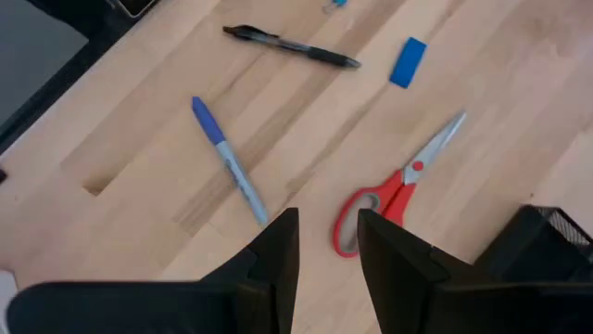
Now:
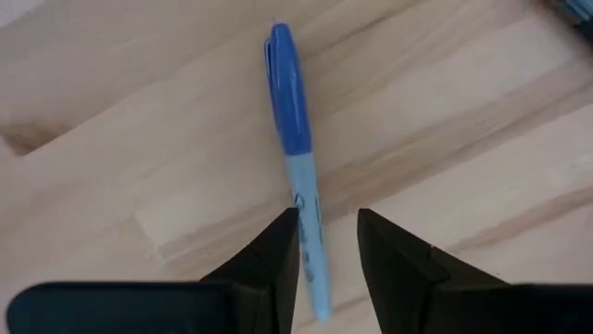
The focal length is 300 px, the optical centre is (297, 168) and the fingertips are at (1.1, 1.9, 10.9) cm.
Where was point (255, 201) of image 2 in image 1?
[211, 175]
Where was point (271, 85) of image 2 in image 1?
[199, 119]
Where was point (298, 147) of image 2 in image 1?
[218, 137]
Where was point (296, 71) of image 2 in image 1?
[208, 113]
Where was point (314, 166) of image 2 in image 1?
[230, 146]
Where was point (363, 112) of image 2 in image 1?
[244, 117]
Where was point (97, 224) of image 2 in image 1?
[138, 217]
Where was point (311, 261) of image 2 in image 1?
[245, 187]
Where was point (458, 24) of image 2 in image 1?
[264, 74]
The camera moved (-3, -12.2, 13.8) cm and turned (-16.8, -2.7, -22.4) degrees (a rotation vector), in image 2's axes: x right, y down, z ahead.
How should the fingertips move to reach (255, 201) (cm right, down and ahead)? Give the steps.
Same point in image 1: (211, 175)
Lens distortion: small
Corrected for the turn = (211, 175) rotated by (16.8, 2.7, 22.4) degrees = (243, 55)
Parallax in y = 55 - 201 = -146 px
Pixels from centre = 55 - 168 = -113 px
Depth = (focal length * move down - pixels from centre * move ahead) / parallax = (300 * (-12.2) - (-113) * 13.8) / (-146) = (-3660 - (-1559.4)) / (-146) = -2100.6 / (-146) = 14.4 cm
Right of the camera = (x - centre x) * depth / focal length = (255 - 297) * 14.4 / 300 = -2.0 cm
Down from the camera = (y - centre y) * depth / focal length = (201 - 168) * 14.4 / 300 = 1.6 cm
From the fingertips = (right, down, depth) - fingertips = (-2.0, 1.6, 14.4) - (1.1, 1.9, 10.9) = (-3.1, -0.3, 3.5) cm
Between the fingers? no
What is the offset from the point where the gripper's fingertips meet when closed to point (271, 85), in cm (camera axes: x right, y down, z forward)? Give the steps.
Same point in image 1: (199, 119)
Lens distortion: small
Corrected for the turn = (199, 119) rotated by (16.8, 2.7, 22.4) degrees = (251, -11)
Parallax in y = -11 - 85 = -96 px
Pixels from centre = -11 - 168 = -179 px
Depth = (focal length * move down - pixels from centre * move ahead) / parallax = (300 * (-12.2) - (-179) * 13.8) / (-96) = (-3660 - (-2470.2)) / (-96) = -1189.8 / (-96) = 12.4 cm
Right of the camera = (x - centre x) * depth / focal length = (271 - 297) * 12.4 / 300 = -1.1 cm
Down from the camera = (y - centre y) * depth / focal length = (85 - 168) * 12.4 / 300 = -3.4 cm
From the fingertips = (right, down, depth) - fingertips = (-1.1, -3.4, 12.4) - (1.1, 1.9, 10.9) = (-2.2, -5.3, 1.5) cm
Between the fingers? no
